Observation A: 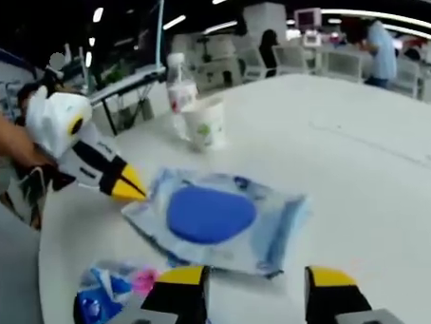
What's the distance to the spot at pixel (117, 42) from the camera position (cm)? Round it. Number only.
418
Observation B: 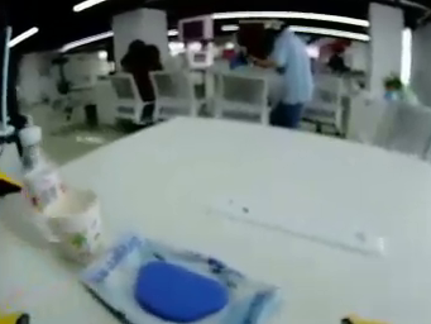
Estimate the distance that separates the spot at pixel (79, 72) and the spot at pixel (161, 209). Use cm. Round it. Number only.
545
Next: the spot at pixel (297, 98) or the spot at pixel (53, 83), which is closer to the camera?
spot at pixel (297, 98)
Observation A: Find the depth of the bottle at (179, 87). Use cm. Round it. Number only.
36
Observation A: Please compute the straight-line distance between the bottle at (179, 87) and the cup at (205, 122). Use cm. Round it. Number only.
10
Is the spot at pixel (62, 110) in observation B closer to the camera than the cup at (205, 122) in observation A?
no
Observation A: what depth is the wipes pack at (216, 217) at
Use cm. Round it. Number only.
20
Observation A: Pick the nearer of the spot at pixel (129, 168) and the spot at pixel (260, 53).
spot at pixel (129, 168)
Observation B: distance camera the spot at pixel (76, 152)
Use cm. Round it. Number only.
292
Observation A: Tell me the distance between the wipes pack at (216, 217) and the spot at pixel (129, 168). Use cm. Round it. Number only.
14
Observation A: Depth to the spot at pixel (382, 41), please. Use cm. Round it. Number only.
134
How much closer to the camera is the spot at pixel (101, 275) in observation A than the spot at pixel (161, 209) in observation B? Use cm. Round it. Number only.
34
